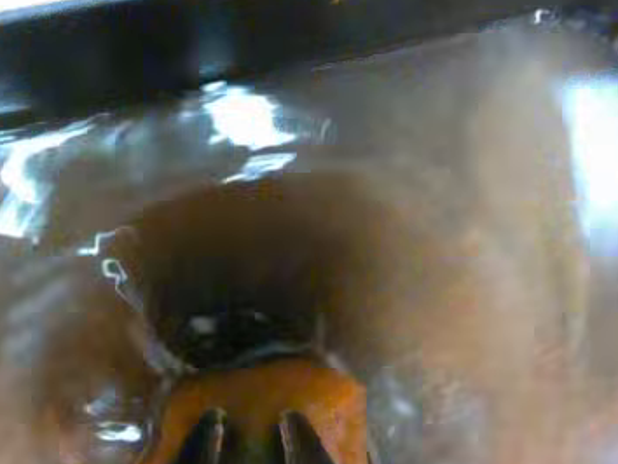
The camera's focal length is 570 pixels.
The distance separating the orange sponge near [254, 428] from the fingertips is 6 millimeters.
